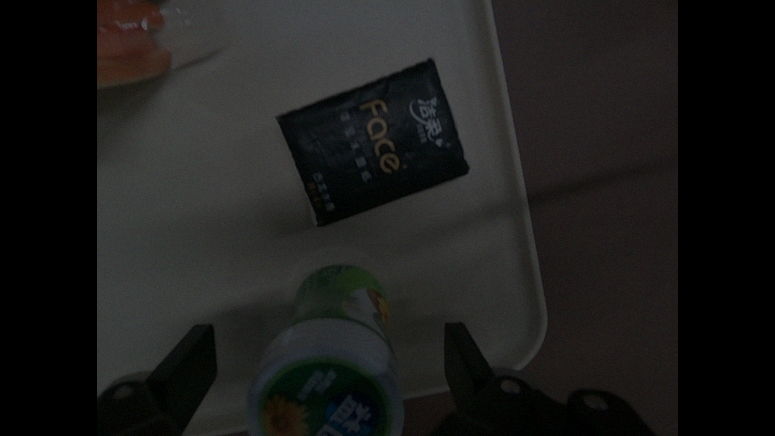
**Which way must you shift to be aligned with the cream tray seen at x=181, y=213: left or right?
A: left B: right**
A

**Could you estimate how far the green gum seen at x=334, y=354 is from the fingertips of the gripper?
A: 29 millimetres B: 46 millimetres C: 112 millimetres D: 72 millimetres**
A

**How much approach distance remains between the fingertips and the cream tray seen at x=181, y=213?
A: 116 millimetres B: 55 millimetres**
B

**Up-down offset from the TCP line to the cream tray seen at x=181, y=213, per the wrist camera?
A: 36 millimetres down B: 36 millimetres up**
B

